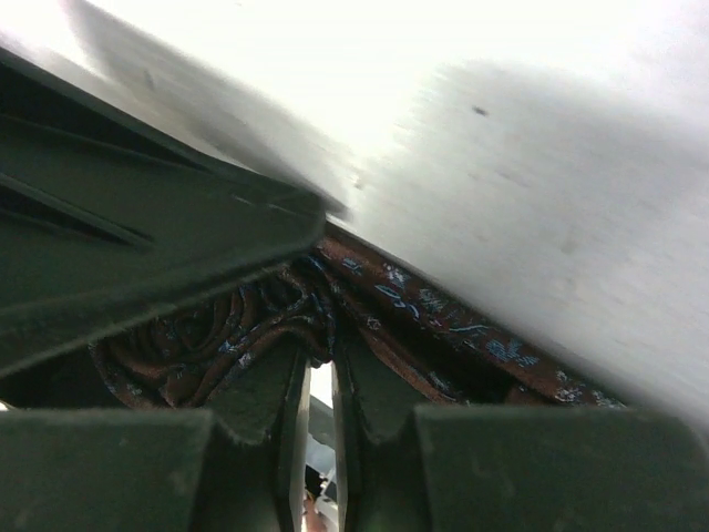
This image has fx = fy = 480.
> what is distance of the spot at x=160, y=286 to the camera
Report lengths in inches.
3.4 inches.
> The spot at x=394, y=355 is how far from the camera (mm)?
117 millimeters.
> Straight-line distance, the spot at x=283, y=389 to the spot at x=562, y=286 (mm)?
52 millimeters.
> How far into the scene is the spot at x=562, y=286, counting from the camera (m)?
0.084 meters.
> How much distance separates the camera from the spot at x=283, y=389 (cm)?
8.6 centimeters.
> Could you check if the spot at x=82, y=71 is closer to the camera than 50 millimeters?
No.
